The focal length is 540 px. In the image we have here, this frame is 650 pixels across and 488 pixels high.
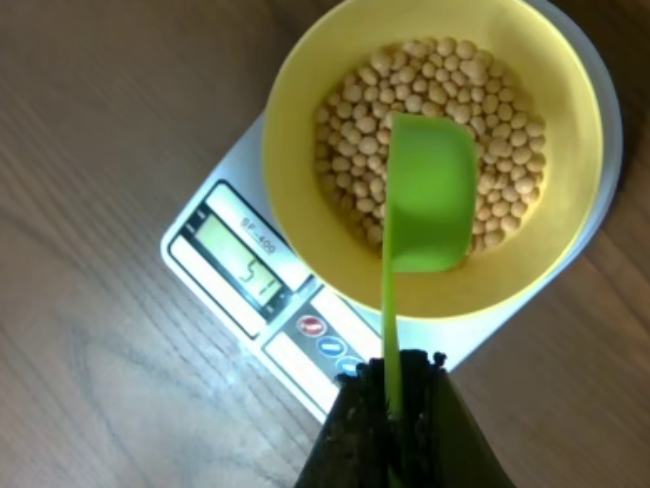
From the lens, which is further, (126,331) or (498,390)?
(126,331)

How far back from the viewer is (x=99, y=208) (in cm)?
32.5

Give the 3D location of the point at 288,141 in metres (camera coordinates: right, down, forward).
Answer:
(-0.014, -0.040, 0.212)

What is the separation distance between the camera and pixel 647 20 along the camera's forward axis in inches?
9.00

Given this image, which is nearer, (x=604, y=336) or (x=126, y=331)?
(x=604, y=336)

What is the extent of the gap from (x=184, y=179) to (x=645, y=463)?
28.3cm

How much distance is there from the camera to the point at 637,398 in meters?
0.255

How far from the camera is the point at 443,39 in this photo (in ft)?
0.693

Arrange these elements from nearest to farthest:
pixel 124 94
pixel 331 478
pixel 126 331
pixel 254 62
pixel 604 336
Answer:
pixel 331 478 < pixel 604 336 < pixel 254 62 < pixel 124 94 < pixel 126 331

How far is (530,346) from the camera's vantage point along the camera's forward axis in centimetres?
26.7

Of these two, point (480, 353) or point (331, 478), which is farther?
point (480, 353)

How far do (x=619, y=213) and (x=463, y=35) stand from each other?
116 mm

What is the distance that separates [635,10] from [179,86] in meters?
0.232

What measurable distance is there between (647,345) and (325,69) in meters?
0.200

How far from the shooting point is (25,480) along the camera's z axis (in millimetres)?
372

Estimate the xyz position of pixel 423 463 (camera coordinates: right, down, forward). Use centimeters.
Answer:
(1.2, 2.7, 6.6)

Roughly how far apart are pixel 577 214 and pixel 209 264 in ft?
0.611

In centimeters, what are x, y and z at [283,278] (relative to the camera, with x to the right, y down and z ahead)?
(-2.0, 1.7, 27.7)

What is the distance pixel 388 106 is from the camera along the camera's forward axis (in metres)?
0.217

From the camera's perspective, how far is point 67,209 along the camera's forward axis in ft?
1.088

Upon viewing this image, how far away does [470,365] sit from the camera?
0.277 metres

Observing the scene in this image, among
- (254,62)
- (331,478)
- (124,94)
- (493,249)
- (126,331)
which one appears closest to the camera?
(331,478)

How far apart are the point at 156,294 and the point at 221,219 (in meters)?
0.073
